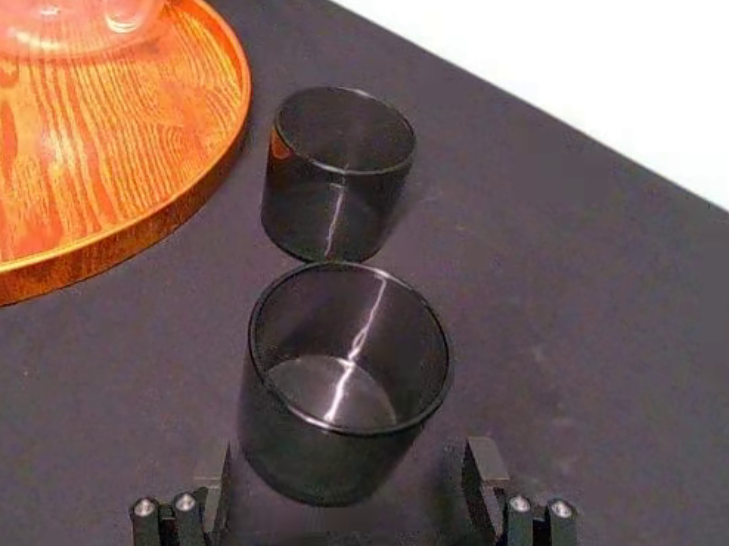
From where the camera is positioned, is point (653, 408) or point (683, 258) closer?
point (653, 408)

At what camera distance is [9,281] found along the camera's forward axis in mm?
219

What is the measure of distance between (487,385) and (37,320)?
189 mm

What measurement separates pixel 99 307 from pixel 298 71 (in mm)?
228

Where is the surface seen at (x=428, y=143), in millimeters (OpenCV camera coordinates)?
(40, -81, 368)

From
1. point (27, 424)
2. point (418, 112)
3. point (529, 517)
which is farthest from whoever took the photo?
point (418, 112)

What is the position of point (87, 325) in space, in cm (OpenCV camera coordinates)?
(-11.3, 2.1, 23.0)

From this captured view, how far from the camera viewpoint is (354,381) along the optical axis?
0.778ft

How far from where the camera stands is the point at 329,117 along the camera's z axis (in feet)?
0.953

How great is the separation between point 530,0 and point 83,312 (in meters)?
0.347

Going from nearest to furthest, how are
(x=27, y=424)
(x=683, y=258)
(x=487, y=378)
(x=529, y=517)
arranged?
(x=529, y=517), (x=27, y=424), (x=487, y=378), (x=683, y=258)

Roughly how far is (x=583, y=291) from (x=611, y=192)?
0.100 metres

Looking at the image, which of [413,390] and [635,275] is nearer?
[413,390]

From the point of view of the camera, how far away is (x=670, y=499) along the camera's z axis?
236mm

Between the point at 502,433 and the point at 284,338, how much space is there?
0.318 feet

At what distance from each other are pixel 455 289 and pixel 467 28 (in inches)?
9.57

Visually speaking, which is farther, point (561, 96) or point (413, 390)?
point (561, 96)

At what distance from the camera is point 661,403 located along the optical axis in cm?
26.7

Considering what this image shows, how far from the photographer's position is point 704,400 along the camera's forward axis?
275 mm

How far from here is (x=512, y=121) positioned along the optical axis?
1.334 feet

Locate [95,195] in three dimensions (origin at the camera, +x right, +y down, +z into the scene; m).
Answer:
(-0.131, -0.038, 0.274)

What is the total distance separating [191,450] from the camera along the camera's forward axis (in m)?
0.205

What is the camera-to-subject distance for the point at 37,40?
1.037 ft
